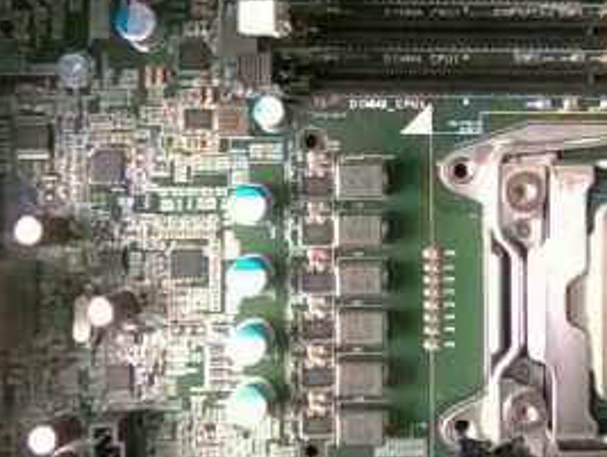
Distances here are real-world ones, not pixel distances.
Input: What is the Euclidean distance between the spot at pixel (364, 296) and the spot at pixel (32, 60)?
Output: Around 3.4 inches.
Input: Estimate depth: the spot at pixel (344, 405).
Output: Around 7.6 inches.
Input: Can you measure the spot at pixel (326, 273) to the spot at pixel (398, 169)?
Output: Around 1.1 inches.
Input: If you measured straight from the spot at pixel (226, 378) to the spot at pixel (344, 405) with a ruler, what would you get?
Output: Around 1.0 inches.
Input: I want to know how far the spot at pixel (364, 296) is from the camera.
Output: Around 7.6 inches.
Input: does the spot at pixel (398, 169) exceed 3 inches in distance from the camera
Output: Yes.
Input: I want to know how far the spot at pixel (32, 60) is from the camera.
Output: Around 8.0 inches.
